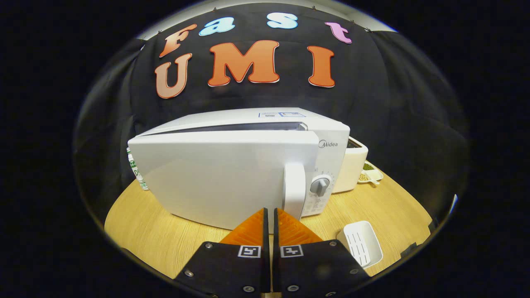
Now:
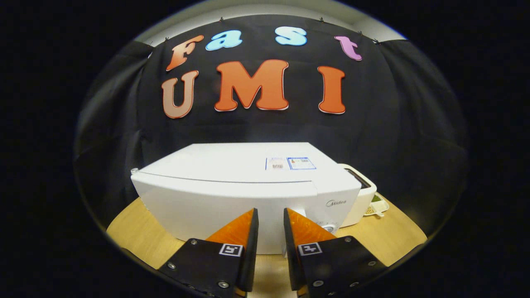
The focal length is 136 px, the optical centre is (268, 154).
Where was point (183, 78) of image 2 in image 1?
[176, 61]
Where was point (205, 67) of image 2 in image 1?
[198, 50]
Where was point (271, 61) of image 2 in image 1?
[262, 41]
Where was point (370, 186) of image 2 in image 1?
[361, 147]
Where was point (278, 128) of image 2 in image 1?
[270, 100]
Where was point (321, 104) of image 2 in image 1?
[311, 78]
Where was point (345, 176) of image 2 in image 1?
[333, 121]
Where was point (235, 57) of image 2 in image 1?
[228, 39]
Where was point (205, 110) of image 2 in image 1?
[198, 87]
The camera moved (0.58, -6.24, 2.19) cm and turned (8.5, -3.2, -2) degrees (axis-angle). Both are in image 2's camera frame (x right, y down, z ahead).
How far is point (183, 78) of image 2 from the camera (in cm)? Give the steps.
Match in image 1: (176, 61)
Lens distortion: too large to triangulate
Estimated depth ~ 51.6 cm
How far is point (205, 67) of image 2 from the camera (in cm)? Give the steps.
Match in image 1: (198, 50)
Lens distortion: too large to triangulate
Estimated depth ~ 50.0 cm
